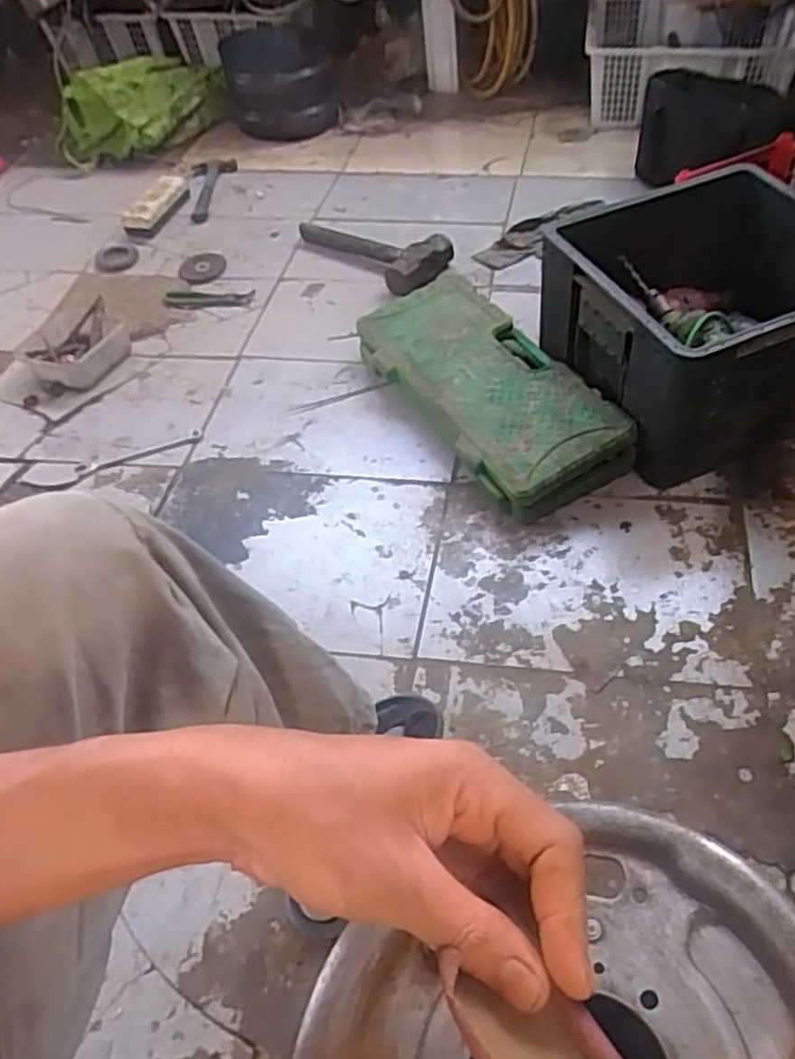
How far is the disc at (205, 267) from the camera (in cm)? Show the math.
Edges: (177, 273), (226, 264)
Actual size ≈ 9.7 cm
Size in pixels = √((226 − 177)² + (273 − 264)²) = 50 px
Focal length ≈ 730 px
Distance from the camera = focal length × actual size ÷ size in pixels = 730 × 9.7 ÷ 50 = 141.6 cm
